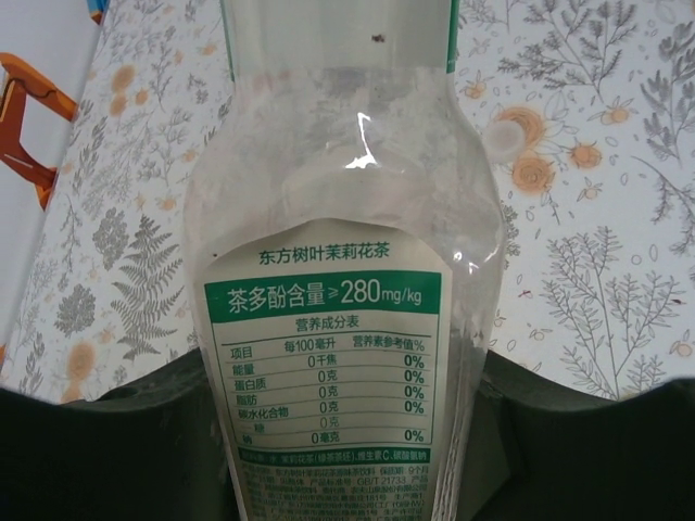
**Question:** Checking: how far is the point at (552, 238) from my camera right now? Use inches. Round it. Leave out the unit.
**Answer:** 12

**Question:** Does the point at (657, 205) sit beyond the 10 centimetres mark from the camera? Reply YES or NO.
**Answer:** YES

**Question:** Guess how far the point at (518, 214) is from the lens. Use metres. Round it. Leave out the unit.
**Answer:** 0.32

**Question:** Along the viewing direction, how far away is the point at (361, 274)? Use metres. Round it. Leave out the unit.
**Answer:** 0.07

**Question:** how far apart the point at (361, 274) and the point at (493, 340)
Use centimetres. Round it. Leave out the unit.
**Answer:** 26

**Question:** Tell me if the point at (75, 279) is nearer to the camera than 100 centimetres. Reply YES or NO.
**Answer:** YES

